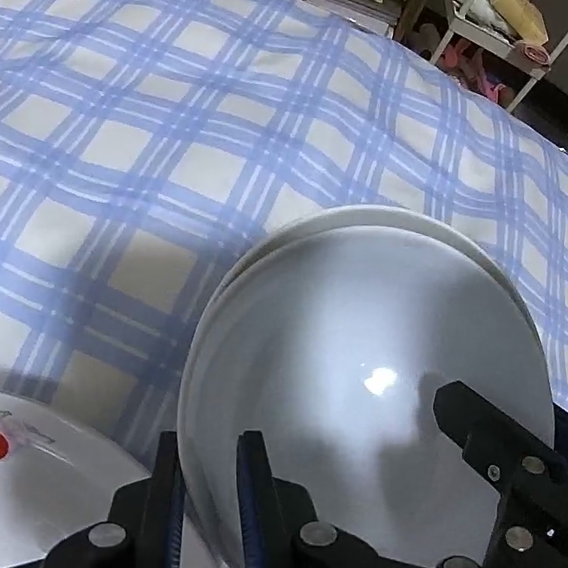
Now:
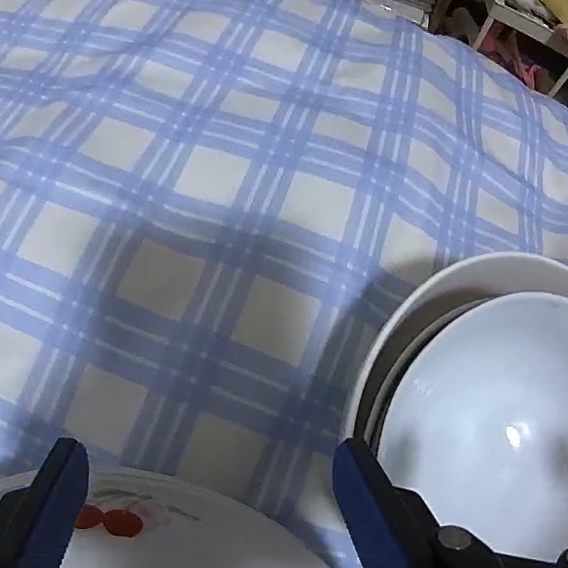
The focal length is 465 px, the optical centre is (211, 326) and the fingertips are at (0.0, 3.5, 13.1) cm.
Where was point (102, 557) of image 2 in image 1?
out of view
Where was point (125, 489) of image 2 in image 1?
out of view
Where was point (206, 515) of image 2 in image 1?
[60, 440]
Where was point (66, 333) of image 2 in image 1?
out of view
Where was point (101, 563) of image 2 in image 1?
out of view
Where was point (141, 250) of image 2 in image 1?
[41, 207]
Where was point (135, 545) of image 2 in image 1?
[1, 466]
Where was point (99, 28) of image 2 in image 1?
[42, 17]
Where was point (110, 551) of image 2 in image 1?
out of view
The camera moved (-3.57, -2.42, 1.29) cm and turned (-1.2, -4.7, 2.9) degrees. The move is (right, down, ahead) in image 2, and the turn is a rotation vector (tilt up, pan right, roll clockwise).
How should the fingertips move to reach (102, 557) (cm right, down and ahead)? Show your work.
Same point in image 1: out of view, so can't triangulate
Depth: about 15.0 cm
Right of the camera: about -3.9 cm
Down from the camera: about 8.3 cm
From the fingertips = (right, down, depth) - fingertips = (-3.9, 8.3, 15.0) - (0.0, 3.5, 13.1) = (-3.9, 4.8, 1.9) cm
Is that point where the fingertips would close? no
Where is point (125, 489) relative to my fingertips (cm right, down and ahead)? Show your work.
Same point in image 1: out of view, so can't triangulate
Depth: about 13.7 cm
Right of the camera: about -2.7 cm
Down from the camera: about 5.1 cm
From the fingertips = (right, down, depth) - fingertips = (-2.7, 5.1, 13.7) - (0.0, 3.5, 13.1) = (-2.7, 1.6, 0.6) cm
Is that point where the fingertips would close? maybe
